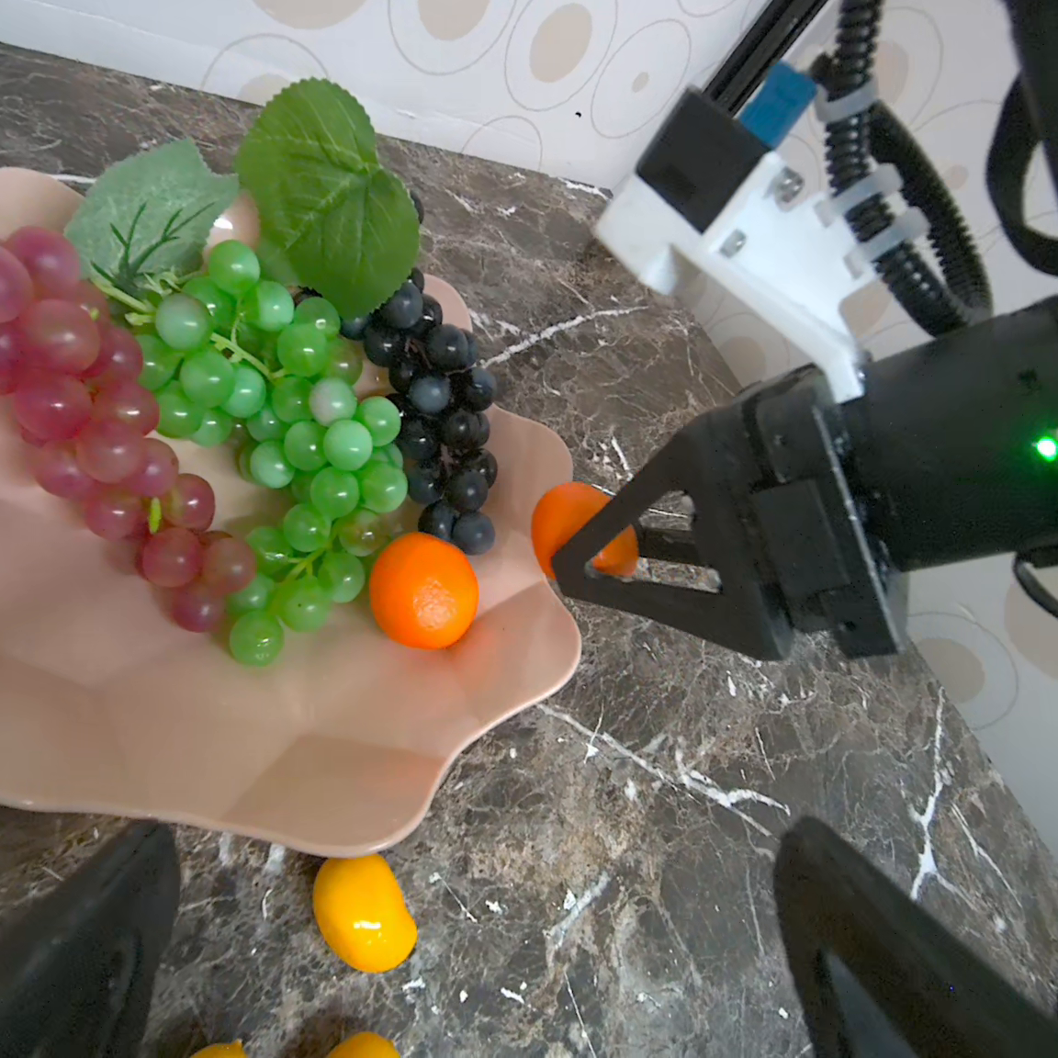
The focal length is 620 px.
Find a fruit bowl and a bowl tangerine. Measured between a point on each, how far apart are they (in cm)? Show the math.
Fruit bowl: pixel (29, 682), depth ~ 16.6 cm
Bowl tangerine: pixel (422, 590), depth ~ 23.5 cm
Offset across the image ~ 10.1 cm
Depth offset = 23.5 - 16.6 = 6.9 cm
Straight-line distance = sqrt(offset across the image**2 + depth offset**2) = sqrt(10.1**2 + 6.9**2) = 12.2 cm
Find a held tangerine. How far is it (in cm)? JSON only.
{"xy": [562, 519], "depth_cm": 23.2}
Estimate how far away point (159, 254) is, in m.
0.23
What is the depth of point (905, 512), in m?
0.16
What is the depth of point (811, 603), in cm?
15.8
